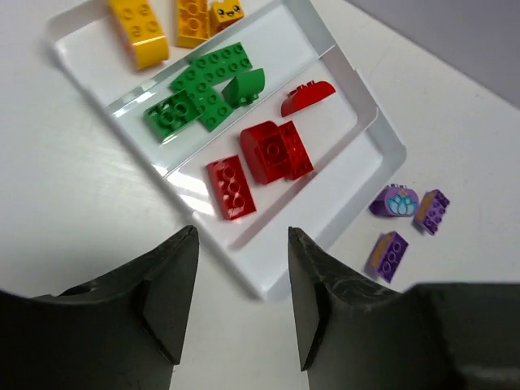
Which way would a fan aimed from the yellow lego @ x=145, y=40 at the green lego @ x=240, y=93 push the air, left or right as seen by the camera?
Right

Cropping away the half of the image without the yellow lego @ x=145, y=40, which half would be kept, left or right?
Left

